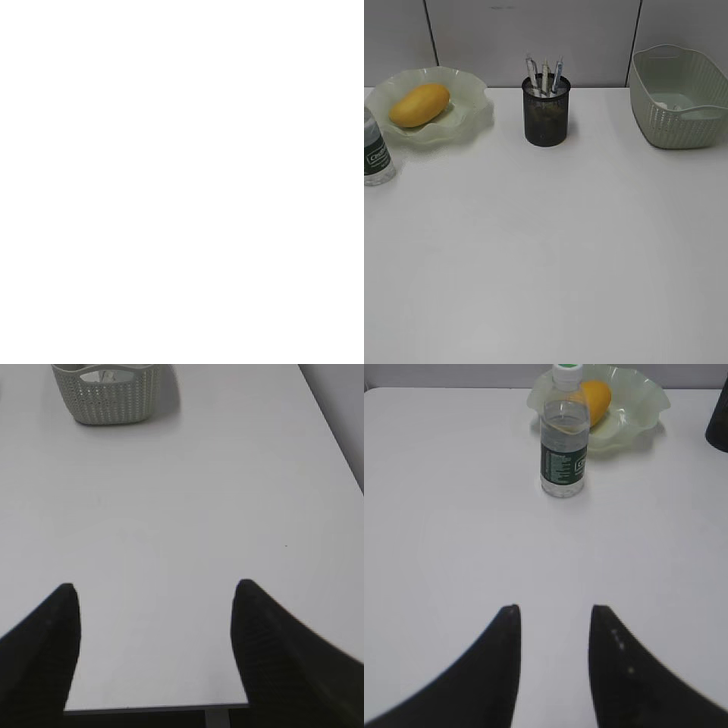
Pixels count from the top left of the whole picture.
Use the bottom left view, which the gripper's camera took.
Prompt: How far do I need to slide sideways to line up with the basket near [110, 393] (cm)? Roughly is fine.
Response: Left by 5 centimeters.

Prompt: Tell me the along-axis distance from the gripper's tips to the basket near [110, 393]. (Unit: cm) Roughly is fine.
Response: 42 centimeters.

